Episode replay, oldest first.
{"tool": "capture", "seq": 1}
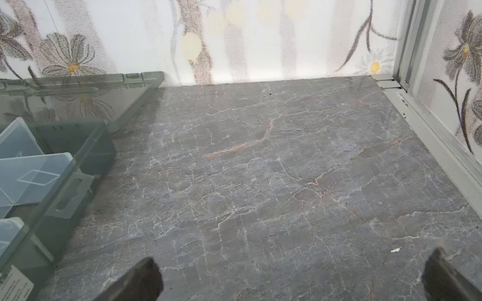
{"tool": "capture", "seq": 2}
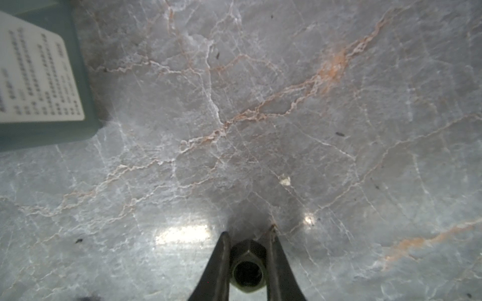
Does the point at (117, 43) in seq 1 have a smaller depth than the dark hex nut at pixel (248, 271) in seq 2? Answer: No
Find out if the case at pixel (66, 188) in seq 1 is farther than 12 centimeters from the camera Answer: Yes
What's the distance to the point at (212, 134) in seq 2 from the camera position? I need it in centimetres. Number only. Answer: 9.2
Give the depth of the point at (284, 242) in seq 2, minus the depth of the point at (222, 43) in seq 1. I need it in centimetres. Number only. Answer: -37.3
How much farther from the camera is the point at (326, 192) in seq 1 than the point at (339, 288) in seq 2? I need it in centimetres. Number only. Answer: 16.8
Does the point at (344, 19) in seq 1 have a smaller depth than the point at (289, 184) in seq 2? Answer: No
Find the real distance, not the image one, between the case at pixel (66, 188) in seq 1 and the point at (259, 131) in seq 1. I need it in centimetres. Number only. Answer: 20.3
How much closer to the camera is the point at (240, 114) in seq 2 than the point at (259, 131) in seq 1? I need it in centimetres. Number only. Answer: 26.8
